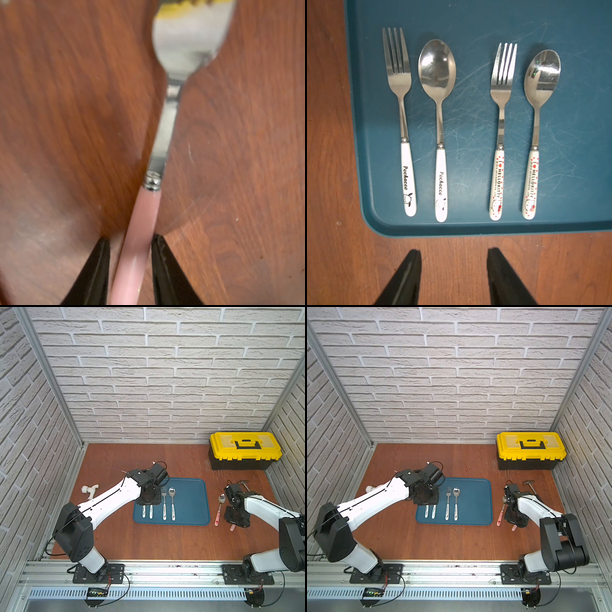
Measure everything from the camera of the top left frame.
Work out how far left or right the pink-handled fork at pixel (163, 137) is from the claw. 13 millimeters right
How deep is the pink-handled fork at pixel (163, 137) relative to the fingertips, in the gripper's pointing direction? 10 millimeters
